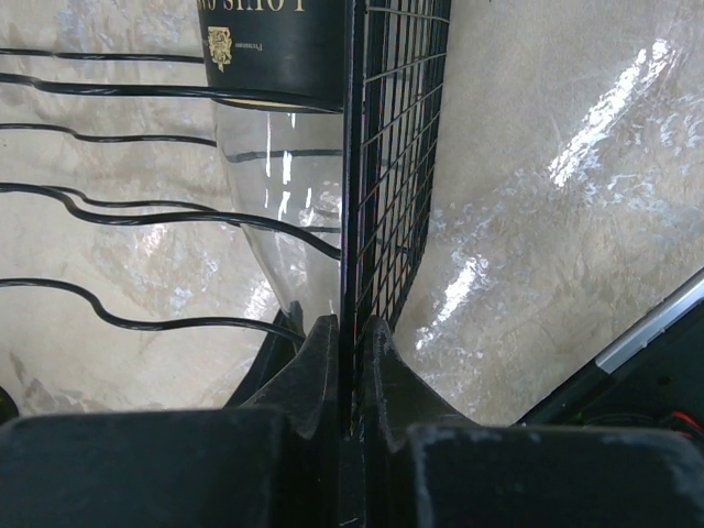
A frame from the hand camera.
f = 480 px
> What's the z-distance of point (289, 76) from the camera?
Close to 14.6 cm.
> In three-dimensional space, how far apart are point (332, 59) and point (667, 202)?
Around 17.7 cm.
> distance point (289, 76) and point (253, 67)
approx 1.2 cm
> distance from camera to point (253, 67)?
Depth: 14.7 cm.
> In terms of distance to the camera, which is greater: point (207, 266) or point (293, 409)?
Probably point (207, 266).
